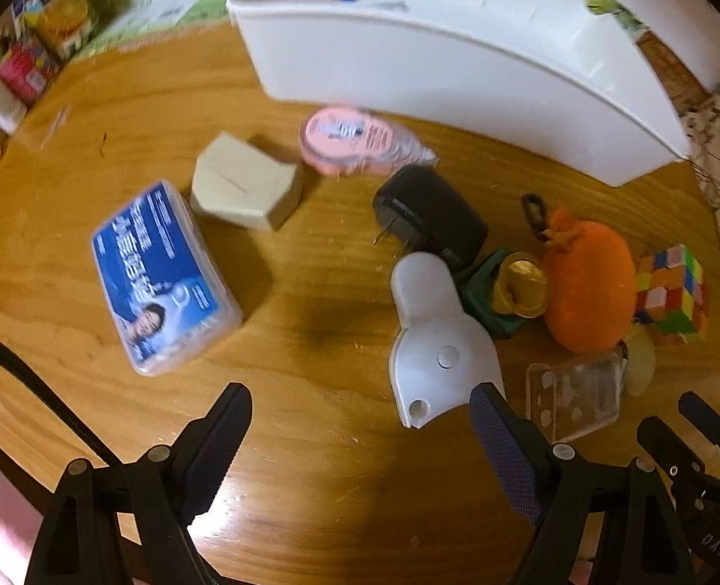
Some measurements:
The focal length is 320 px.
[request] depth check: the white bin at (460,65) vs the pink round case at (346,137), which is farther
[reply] pink round case
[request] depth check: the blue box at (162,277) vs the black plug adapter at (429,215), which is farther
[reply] black plug adapter
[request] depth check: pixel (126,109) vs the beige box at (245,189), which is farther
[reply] pixel (126,109)
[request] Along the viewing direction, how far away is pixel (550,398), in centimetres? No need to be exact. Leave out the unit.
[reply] 16
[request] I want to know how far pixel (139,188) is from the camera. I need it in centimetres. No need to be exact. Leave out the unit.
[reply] 16
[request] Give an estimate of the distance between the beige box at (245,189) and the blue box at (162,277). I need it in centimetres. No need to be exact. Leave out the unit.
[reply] 6
